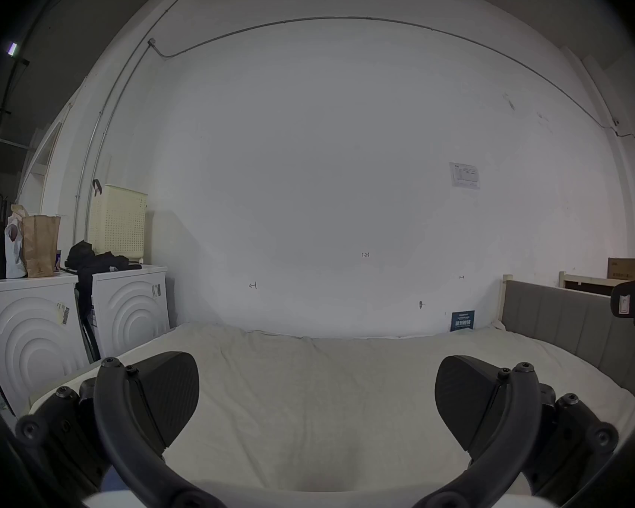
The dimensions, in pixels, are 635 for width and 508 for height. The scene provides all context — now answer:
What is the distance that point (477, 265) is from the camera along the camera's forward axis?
1.08m

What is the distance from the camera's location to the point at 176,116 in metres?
1.26

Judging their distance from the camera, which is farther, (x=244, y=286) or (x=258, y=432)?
(x=244, y=286)

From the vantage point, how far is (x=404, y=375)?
0.67m

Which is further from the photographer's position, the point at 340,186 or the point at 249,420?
the point at 340,186

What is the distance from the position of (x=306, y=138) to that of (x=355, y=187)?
43.0 cm

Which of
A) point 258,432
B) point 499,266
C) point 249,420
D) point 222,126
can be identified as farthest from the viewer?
point 222,126

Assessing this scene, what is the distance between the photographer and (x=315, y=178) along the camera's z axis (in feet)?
3.83

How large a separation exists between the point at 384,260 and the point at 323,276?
352 millimetres

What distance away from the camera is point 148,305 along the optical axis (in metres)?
0.96

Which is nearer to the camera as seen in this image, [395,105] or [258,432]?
[258,432]

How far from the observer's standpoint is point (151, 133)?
1296mm

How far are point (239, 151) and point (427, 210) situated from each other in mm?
1221

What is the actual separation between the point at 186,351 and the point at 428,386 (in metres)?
0.98

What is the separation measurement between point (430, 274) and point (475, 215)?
0.49 m

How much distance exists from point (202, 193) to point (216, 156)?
10.60 inches

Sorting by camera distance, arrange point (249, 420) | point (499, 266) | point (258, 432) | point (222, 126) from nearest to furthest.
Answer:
1. point (258, 432)
2. point (249, 420)
3. point (499, 266)
4. point (222, 126)

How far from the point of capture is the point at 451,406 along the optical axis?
63mm

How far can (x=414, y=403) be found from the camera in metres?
0.51

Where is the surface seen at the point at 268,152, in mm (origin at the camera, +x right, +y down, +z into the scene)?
(-301, -626, 1190)

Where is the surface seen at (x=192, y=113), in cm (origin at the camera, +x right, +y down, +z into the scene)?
(-98.9, -110.6, 124.6)

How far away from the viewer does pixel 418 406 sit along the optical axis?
0.49m

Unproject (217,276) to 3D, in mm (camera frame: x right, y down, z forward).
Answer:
(-619, 139, 1226)
